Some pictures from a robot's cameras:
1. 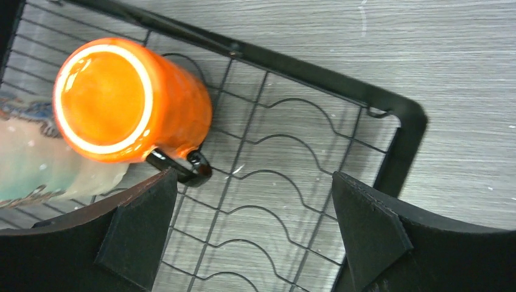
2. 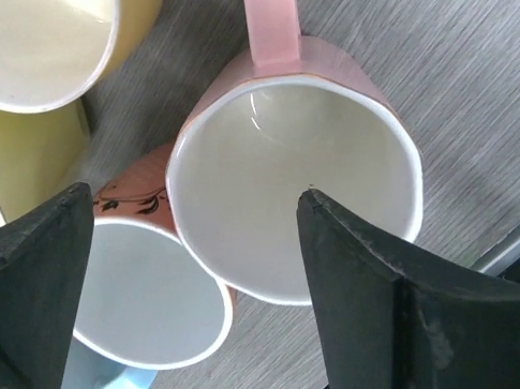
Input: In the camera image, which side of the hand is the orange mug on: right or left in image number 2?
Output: left
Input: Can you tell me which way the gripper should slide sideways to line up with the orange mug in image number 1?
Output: left
